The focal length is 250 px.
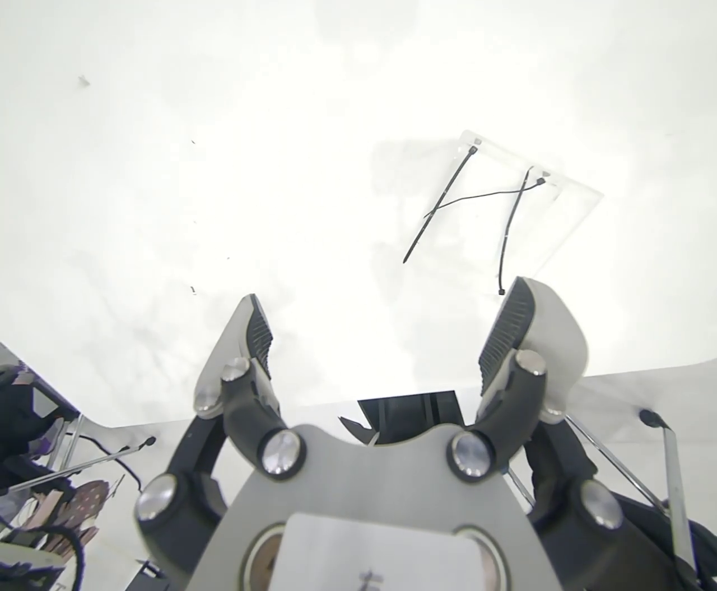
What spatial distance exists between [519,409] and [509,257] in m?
0.17

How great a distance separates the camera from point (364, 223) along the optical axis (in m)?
0.22

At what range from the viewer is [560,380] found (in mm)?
77

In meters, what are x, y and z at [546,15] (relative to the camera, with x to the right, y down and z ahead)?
(0.098, -0.153, 0.146)

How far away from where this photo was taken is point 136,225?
0.895 feet

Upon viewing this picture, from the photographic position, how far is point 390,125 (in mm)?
186

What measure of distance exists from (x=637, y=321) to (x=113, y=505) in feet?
13.61

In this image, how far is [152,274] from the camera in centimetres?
30.1

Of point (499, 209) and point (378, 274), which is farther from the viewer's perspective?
point (378, 274)

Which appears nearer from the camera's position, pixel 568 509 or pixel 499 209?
pixel 568 509

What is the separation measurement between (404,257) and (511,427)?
0.18 m

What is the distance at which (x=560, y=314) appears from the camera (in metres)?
0.09

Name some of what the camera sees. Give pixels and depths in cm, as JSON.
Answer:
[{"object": "table", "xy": [224, 141], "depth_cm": 21.5}]

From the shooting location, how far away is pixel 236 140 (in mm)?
213

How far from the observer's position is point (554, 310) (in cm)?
8.6

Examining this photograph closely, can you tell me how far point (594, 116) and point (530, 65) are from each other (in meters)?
0.05

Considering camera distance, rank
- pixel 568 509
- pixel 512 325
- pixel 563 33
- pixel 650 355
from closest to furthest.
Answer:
pixel 568 509, pixel 512 325, pixel 563 33, pixel 650 355

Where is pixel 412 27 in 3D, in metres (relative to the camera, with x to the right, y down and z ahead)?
(0.021, -0.159, 0.160)
